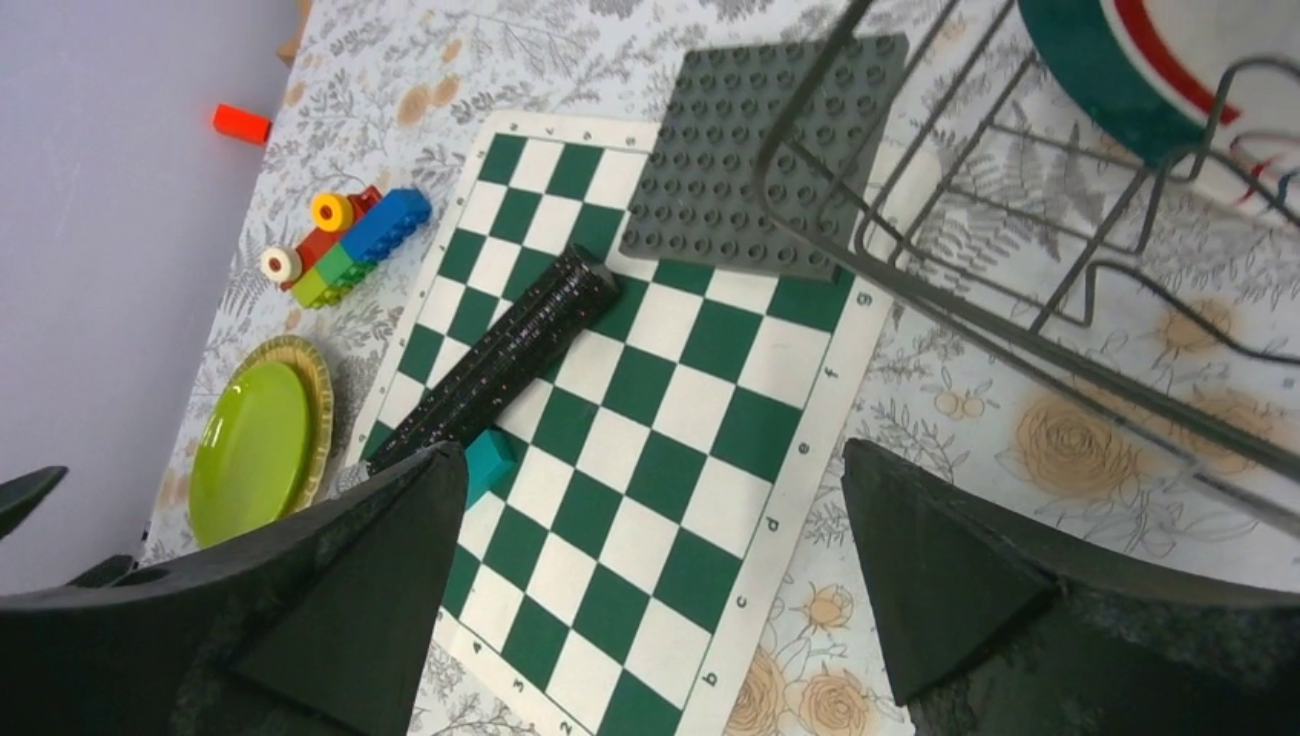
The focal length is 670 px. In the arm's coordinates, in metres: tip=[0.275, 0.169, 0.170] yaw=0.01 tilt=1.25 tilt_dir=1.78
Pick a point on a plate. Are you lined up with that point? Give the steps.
Plate: at (1139, 54)
Where the gripper would land if it went straight down: (860, 520)
Gap right in the image ~ 0.121 m
Gap up in the image ~ 0.129 m
Image right, in the arm's axes = (cos(yaw), sin(yaw)) = (cos(0.01), sin(0.01)) = (1.000, 0.010)
Image up, in the arm's axes = (-sin(yaw), cos(yaw)) = (-0.010, 1.000)
Move = gap right * image right + gap up * image up = 0.121 * (1.000, 0.010) + 0.129 * (-0.010, 1.000) = (0.120, 0.130) m
Target = tip + move = (0.275, 0.169) + (0.120, 0.130) = (0.395, 0.299) m
Distance to move = sqrt(0.120**2 + 0.130**2) = 0.177 m
Lined up (within 0.02 m)? 0.177 >= 0.02, so no
